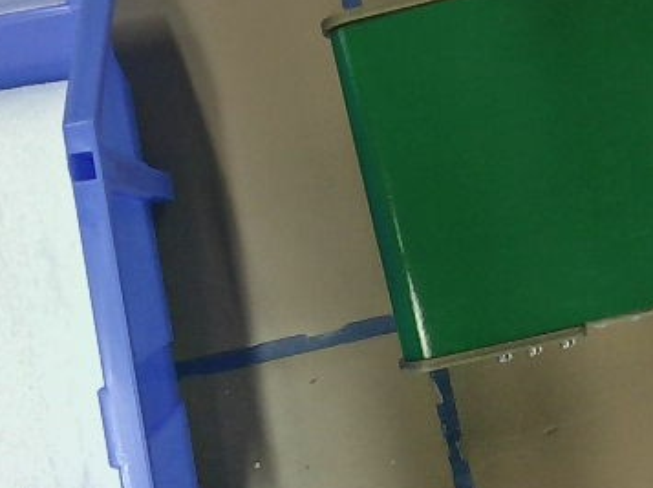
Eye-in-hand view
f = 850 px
* **which farther pixel (469, 207) vs pixel (211, 11):** pixel (211, 11)
* **straight-line distance pixel (107, 428) to pixel (125, 148) (cm):** 13.4
* **pixel (107, 428) z distance from camera (cm):** 30.5
* **depth to pixel (125, 148) (cm):** 38.1
